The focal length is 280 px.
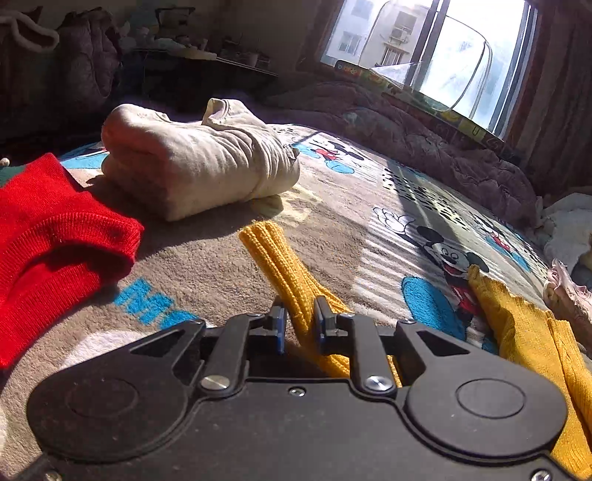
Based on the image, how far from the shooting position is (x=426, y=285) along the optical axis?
303 mm

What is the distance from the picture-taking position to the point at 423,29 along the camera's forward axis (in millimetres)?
1254

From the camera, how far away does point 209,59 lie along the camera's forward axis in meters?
0.879

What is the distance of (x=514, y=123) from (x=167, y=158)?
6.380ft

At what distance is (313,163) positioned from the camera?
59.9 cm

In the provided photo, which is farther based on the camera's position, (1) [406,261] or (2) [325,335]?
(1) [406,261]

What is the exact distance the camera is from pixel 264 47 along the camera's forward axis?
151.2 centimetres

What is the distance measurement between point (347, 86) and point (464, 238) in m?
1.210

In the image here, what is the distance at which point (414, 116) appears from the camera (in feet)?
4.714

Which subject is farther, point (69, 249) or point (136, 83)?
point (136, 83)

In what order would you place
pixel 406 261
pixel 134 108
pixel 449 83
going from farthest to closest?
pixel 449 83 > pixel 406 261 > pixel 134 108

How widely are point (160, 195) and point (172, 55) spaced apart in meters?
1.004

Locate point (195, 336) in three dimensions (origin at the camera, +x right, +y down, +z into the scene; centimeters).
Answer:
(-3.4, 3.2, 8.3)

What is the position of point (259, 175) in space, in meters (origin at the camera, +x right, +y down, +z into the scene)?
(-0.041, -0.066, 0.286)

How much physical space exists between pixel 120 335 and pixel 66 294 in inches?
1.78

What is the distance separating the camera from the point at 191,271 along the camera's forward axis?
19.1 centimetres

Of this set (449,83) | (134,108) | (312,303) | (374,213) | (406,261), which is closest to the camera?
(312,303)

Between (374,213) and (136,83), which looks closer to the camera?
(374,213)

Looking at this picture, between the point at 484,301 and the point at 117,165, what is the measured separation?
45.7cm

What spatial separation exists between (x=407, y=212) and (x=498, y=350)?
35.4 centimetres

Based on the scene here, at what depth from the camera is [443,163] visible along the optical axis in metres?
1.227

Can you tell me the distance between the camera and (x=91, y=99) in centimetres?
53.7

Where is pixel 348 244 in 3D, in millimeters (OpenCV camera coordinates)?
(60, 8, 321)
